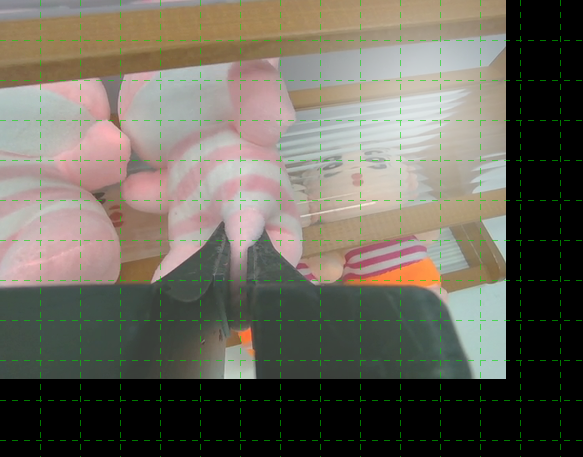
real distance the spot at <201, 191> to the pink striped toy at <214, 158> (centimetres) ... 1.6
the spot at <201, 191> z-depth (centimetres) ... 13.7
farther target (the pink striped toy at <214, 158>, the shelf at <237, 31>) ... pink striped toy
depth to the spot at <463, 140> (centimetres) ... 31.9
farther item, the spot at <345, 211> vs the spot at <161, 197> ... spot at <345, 211>
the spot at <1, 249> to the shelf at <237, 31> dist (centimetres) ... 13.0
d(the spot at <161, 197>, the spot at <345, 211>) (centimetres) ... 17.5
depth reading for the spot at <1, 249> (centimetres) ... 12.9
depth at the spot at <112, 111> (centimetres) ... 18.5
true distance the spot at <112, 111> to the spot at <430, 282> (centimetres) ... 28.2
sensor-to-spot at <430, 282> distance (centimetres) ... 26.7
